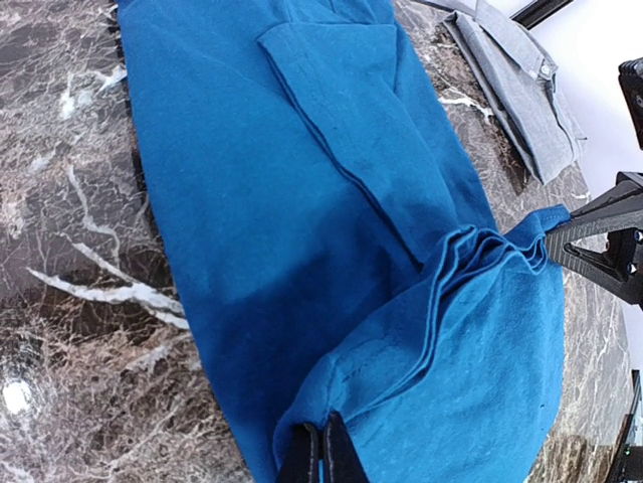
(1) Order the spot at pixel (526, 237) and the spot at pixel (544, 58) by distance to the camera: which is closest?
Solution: The spot at pixel (526, 237).
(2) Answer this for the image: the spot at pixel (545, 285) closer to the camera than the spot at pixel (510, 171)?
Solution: Yep.
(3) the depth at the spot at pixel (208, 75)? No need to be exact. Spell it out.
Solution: One hundred forty-one millimetres.
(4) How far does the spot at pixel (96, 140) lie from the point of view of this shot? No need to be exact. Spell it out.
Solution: One hundred twenty-seven millimetres.
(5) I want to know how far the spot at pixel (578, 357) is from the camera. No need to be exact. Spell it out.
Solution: Two hundred eighty-six millimetres.
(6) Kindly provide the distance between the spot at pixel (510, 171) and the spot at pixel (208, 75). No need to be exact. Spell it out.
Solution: Two hundred seventy-seven millimetres.
